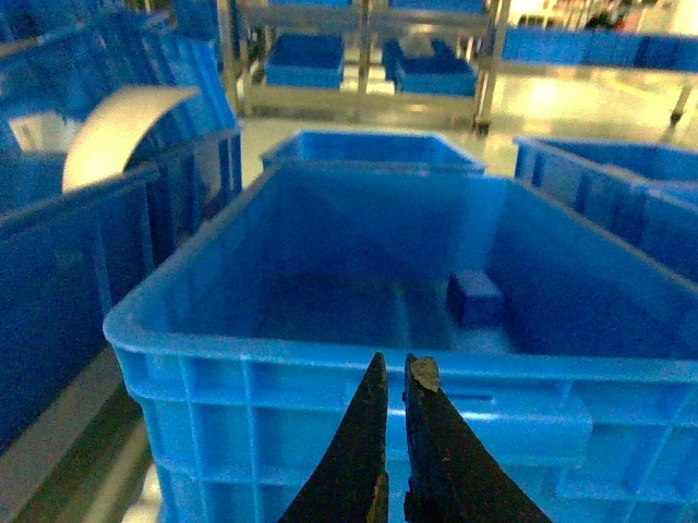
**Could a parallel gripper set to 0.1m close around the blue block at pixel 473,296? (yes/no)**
Yes.

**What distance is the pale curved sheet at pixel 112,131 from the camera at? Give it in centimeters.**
Around 48.6cm.

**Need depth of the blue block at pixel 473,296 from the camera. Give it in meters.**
Around 0.491m.

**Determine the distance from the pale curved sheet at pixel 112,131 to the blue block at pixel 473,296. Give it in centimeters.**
Around 44.0cm.

